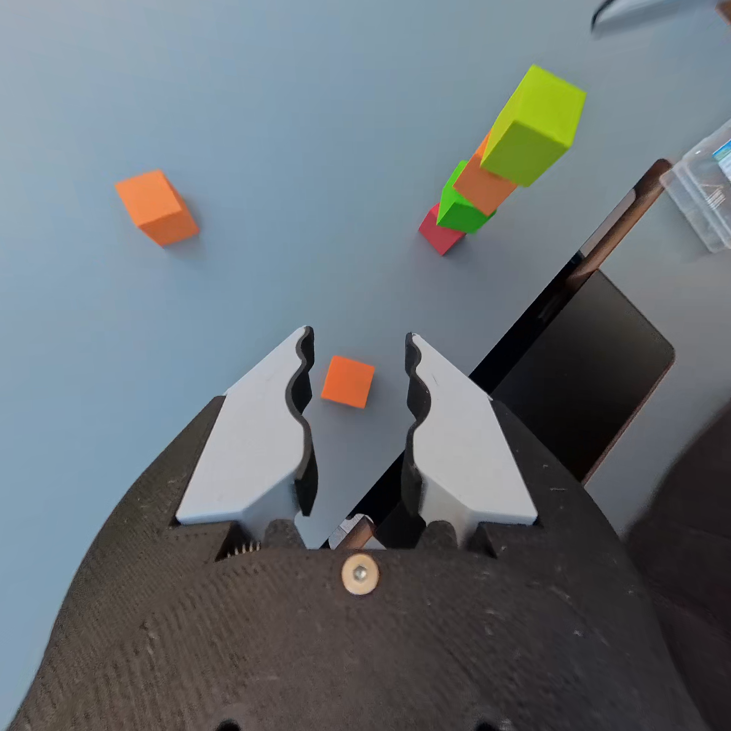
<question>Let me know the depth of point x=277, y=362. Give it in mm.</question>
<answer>approximately 108 mm</answer>
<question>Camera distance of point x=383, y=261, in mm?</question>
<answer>approximately 210 mm</answer>
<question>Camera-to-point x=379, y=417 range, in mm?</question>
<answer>approximately 202 mm</answer>
